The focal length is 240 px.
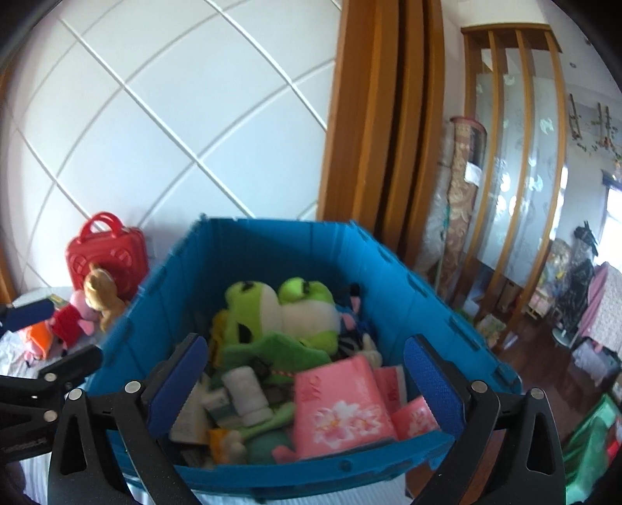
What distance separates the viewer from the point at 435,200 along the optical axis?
937 millimetres

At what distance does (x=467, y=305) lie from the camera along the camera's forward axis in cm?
129.7

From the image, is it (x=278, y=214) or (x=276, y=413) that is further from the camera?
(x=278, y=214)

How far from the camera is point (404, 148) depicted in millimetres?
752

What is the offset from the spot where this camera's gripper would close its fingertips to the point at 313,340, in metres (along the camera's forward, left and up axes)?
(0.245, -0.010, -0.084)

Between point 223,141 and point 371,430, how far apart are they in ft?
2.692

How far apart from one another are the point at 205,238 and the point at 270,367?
32.8 cm

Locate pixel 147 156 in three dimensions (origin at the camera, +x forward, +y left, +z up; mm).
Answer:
(598, 520, 357)

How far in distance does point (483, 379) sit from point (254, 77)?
3.084 ft

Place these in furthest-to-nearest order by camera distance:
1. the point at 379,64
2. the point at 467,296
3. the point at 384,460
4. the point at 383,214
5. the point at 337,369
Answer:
the point at 467,296
the point at 383,214
the point at 379,64
the point at 337,369
the point at 384,460

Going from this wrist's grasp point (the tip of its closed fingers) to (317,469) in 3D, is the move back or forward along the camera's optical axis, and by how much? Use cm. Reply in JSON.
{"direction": "back", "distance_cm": 2.1}

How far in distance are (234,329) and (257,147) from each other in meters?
0.629

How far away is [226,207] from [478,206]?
122.7cm

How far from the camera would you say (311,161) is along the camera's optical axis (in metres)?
0.821

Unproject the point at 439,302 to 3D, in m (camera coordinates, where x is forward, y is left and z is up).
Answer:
(0.287, -0.180, -0.050)

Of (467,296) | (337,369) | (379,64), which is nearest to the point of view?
(337,369)

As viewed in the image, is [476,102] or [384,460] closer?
[384,460]

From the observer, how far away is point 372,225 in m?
0.852

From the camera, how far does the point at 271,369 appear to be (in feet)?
1.111

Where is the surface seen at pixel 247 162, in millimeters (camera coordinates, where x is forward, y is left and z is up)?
(742, 200, 348)

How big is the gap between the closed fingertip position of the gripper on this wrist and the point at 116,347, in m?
0.180

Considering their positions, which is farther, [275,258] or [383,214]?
[383,214]

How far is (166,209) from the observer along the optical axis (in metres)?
0.704

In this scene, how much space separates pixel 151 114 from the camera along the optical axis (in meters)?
0.539

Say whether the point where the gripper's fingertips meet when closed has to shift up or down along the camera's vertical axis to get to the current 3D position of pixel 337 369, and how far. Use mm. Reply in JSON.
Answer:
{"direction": "down", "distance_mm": 79}

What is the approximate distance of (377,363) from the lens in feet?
1.244

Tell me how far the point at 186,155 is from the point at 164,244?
31.9 cm
